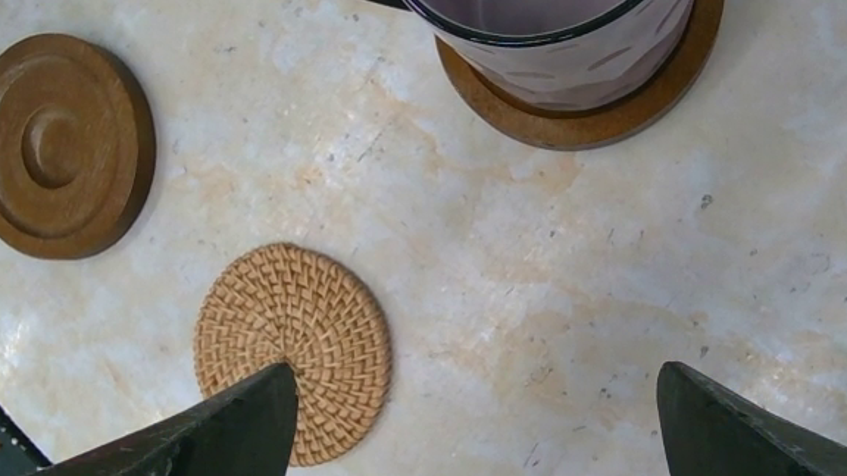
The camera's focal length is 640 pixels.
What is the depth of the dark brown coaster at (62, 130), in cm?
30.8
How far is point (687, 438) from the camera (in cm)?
12.8
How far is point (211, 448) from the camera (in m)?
0.10
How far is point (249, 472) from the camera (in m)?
0.12
